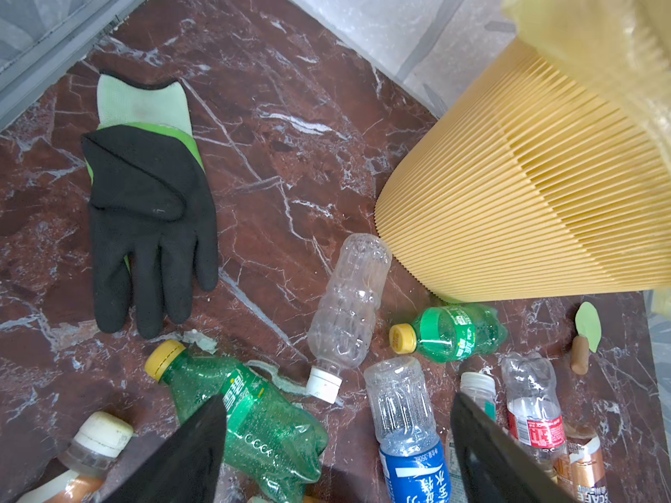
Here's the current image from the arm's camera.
the surface at x=339, y=409 depth value:
12.1 in
distance from camera to the surface at x=155, y=160:
10.9 in
dist the surface at x=539, y=259 to the surface at x=482, y=139:
4.4 in
nearer item, the surface at x=482, y=139 vs the surface at x=374, y=120:
the surface at x=482, y=139
straight-line distance the surface at x=339, y=409 to the surface at x=373, y=466:
2.7 in
the surface at x=539, y=259 camera distance:
9.8 in
farther from camera (the surface at x=635, y=311 vs the surface at x=373, y=466):
the surface at x=635, y=311
